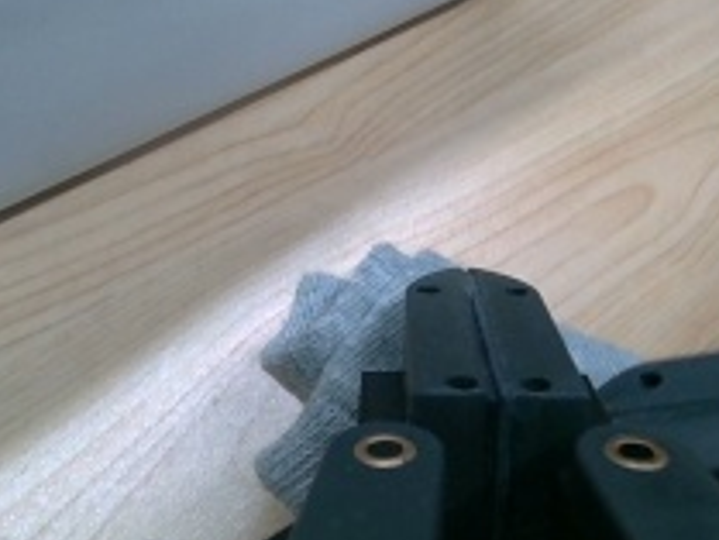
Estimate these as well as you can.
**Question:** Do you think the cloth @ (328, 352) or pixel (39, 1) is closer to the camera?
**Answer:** cloth @ (328, 352)

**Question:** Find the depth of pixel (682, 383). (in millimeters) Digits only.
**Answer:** 83

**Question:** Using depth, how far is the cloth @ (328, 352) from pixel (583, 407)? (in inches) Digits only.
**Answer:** 1.5

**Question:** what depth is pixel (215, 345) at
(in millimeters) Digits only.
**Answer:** 139

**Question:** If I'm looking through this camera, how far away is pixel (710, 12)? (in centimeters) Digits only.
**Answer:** 25.0

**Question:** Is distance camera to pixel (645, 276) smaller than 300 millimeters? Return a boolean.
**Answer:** True

